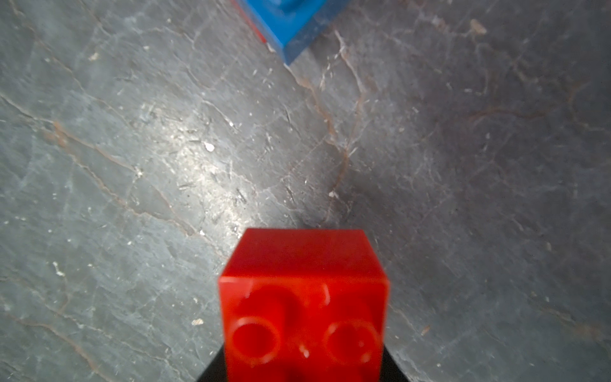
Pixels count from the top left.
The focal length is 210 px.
Can you tell how far the point at column 370, row 99 is from the camera?
3.4 inches
The point at column 539, row 208 is how far from the camera?
3.8 inches
Where along the depth axis is the point at column 449, row 183, counting from the camera?
3.7 inches
what depth is the point at column 365, row 71 at
3.3 inches
The point at column 370, row 99 and the point at column 415, row 177: distance?
1.5 inches
